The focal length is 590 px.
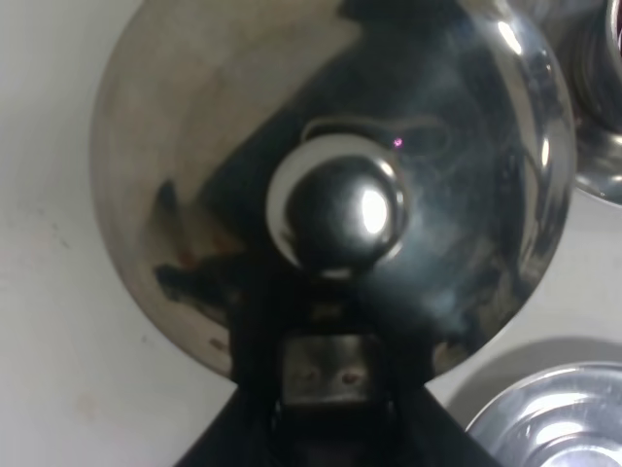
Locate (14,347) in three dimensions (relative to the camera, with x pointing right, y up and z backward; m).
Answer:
(-0.105, -0.038, -0.207)

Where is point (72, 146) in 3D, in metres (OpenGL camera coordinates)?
(-0.084, 0.032, -0.206)

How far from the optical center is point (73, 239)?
206 mm

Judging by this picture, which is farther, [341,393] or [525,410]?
[525,410]

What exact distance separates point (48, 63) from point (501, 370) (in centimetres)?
18.8

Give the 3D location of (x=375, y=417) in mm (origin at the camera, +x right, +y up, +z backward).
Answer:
(9, -28, -93)

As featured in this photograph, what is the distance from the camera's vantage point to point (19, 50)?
20.8cm

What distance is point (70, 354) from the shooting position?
0.672ft

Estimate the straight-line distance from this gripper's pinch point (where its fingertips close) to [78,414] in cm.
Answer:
12.1

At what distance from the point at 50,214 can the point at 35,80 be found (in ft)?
0.155

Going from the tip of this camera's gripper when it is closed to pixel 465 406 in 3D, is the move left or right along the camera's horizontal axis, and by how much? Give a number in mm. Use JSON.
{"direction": "right", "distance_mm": 47}

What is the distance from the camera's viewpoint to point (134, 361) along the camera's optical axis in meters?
0.203

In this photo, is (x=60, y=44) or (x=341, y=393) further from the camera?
(x=60, y=44)

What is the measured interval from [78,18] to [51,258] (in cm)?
8.4

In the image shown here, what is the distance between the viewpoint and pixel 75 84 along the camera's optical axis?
0.207 metres

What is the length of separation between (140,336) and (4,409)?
0.179 ft

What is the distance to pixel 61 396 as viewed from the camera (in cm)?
20.5

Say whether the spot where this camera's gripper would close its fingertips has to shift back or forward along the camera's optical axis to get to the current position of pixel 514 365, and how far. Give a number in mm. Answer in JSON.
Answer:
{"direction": "forward", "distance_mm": 75}

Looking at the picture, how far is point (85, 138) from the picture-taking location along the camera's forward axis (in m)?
0.206

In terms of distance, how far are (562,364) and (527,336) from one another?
1.5 cm

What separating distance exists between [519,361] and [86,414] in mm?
148

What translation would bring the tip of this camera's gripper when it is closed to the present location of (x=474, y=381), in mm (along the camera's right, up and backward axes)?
(50, -18, -76)

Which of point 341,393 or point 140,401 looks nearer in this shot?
point 341,393

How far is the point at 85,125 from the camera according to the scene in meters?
0.206

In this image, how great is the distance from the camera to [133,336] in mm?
203
